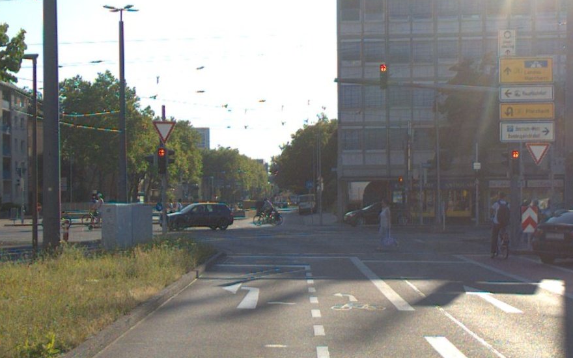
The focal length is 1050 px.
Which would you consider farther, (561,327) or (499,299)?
(499,299)

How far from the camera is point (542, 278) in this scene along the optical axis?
2178cm

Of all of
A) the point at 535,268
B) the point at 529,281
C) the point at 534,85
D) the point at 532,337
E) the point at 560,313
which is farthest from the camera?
the point at 534,85

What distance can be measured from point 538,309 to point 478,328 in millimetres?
2854

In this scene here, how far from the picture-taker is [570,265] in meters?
26.0

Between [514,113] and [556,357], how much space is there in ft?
86.2

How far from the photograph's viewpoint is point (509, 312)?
14962 millimetres

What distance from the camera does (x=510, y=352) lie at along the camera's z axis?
10.9 m

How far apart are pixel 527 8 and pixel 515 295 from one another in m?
62.6

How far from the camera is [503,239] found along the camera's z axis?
29411 mm

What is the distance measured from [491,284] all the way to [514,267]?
220 inches

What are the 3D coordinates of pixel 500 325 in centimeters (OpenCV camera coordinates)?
(272, 177, 1324)

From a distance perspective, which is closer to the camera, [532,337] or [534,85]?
[532,337]

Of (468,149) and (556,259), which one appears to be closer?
(556,259)

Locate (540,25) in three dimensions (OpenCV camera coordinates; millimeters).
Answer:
(18799, -10775, 77197)

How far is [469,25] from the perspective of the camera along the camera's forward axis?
77308 mm

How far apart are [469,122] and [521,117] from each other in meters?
41.7

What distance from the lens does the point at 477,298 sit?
16.7m

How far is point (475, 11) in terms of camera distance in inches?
3039

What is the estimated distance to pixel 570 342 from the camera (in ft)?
38.0

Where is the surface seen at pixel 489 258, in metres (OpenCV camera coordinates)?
(5.60, 2.07, 28.73)

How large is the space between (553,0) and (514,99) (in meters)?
44.1

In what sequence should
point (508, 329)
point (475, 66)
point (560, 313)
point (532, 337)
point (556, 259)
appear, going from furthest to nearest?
1. point (475, 66)
2. point (556, 259)
3. point (560, 313)
4. point (508, 329)
5. point (532, 337)
